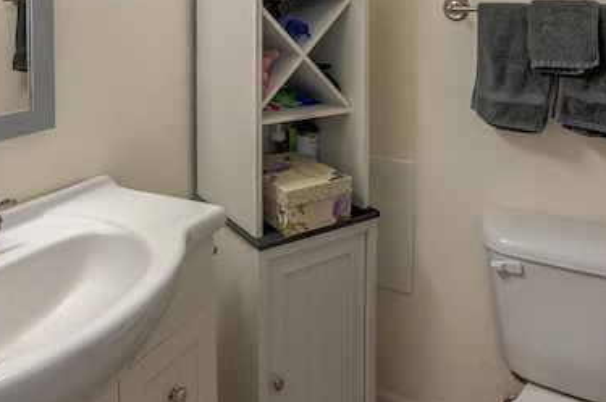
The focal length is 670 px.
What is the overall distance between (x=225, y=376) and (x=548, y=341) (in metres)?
0.80

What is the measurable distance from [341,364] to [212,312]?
58 centimetres

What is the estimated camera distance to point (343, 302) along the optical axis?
181 cm

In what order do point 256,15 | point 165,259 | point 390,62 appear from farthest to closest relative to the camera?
point 390,62 → point 256,15 → point 165,259

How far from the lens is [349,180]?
1706 millimetres

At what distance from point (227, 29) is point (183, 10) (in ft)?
0.61

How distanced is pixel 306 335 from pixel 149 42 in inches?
33.0

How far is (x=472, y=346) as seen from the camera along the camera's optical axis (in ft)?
6.53

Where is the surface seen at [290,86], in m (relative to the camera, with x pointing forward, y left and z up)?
(1.86, 0.04, 0.32)

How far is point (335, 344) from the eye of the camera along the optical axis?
1.82m

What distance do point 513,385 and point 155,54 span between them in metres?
1.34

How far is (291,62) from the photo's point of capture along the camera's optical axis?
167 centimetres

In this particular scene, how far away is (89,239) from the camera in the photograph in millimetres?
1236

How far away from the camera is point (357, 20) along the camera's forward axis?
1.76 meters

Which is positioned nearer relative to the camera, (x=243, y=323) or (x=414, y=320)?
(x=243, y=323)

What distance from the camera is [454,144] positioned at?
74.2 inches

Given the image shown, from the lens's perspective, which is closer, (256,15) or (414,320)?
(256,15)

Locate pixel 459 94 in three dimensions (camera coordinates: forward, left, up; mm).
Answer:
(1851, -417, 287)

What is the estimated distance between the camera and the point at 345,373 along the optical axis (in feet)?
6.10

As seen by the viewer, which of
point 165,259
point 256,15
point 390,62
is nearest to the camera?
point 165,259

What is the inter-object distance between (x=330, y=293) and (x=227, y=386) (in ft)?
1.21

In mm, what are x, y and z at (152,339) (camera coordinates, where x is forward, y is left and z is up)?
(1185, 270, -249)

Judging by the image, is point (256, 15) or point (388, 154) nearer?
point (256, 15)
